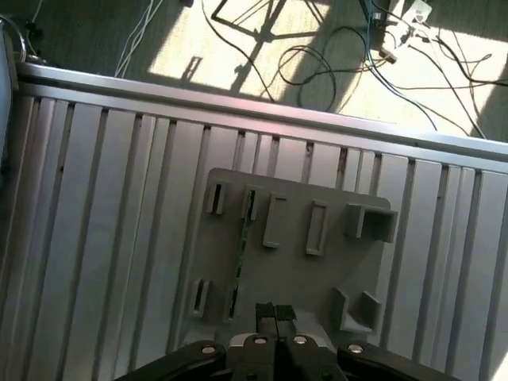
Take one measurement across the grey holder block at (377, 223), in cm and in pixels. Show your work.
Actual span ≈ 4.7 cm
Endpoints: (347, 220), (395, 226)
Span in pixels = √((395 − 347)² + (226 − 220)²) = 48 px
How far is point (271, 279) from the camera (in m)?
0.349
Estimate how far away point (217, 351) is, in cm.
10.5
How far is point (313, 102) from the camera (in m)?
1.199
